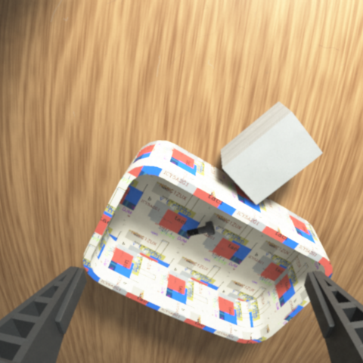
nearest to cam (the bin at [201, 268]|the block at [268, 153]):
the block
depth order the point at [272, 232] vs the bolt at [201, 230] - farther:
the bolt at [201, 230]
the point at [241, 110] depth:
289 mm
